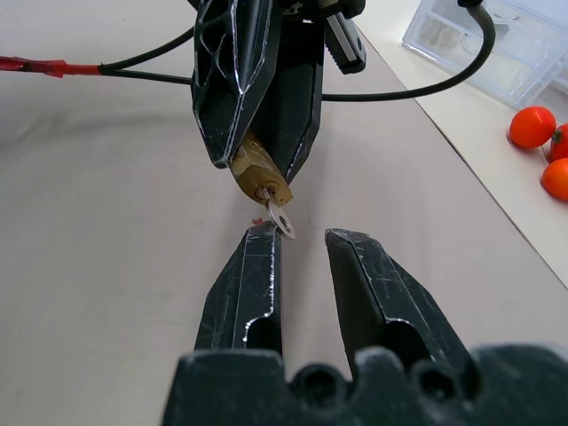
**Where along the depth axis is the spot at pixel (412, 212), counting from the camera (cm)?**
27.5 cm

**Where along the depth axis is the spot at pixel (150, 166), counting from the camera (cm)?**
24.6 cm

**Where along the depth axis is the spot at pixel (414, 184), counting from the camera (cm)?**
29.6 cm

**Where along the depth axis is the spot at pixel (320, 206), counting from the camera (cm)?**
25.9 cm

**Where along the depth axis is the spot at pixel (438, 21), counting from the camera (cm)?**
40.1 cm

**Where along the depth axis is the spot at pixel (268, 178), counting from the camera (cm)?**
10.7 cm

